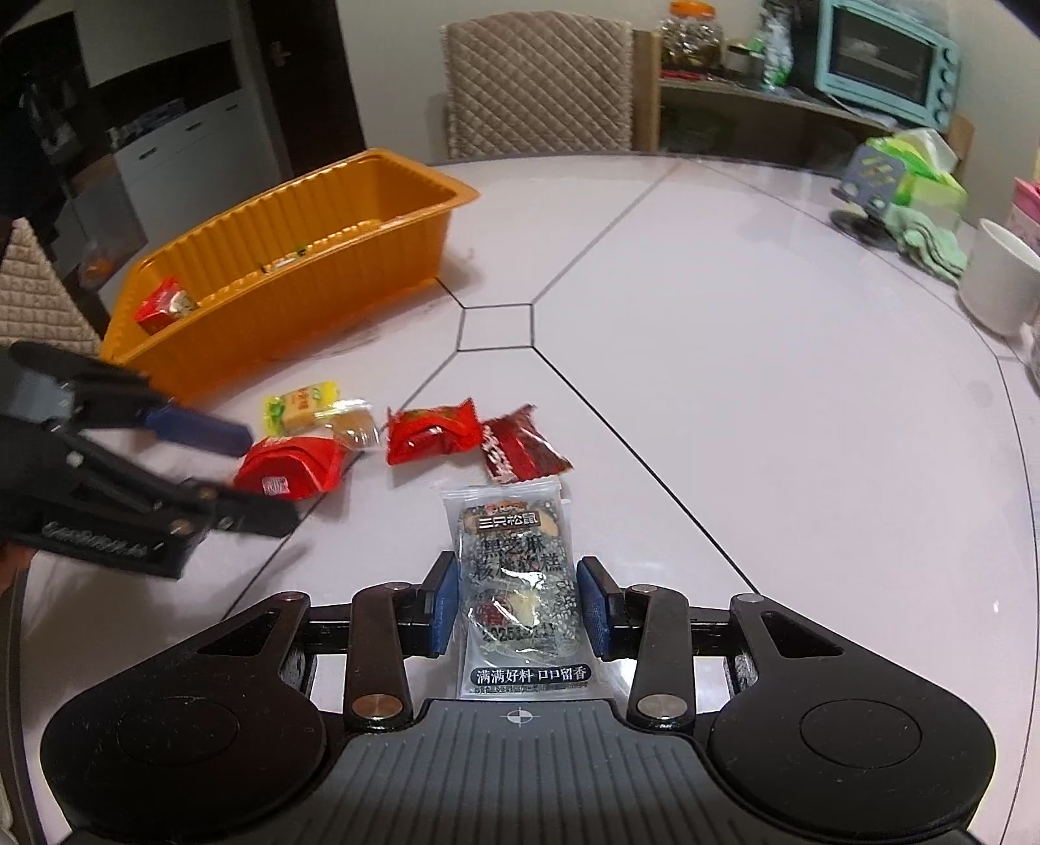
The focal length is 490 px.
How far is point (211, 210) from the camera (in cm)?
200.1
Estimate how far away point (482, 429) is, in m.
0.228
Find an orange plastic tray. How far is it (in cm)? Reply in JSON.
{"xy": [370, 215], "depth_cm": 42.1}
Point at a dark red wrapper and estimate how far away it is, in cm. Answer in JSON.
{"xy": [518, 453], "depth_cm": 21.5}
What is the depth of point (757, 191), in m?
0.441
